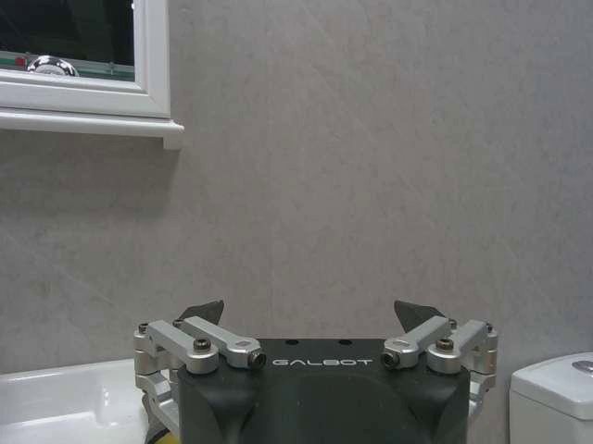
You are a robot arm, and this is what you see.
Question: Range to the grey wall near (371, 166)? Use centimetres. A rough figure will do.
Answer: 78

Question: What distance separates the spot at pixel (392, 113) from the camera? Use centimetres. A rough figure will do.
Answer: 80

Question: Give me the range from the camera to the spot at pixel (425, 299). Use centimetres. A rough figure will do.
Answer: 82

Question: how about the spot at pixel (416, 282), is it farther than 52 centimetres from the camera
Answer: yep

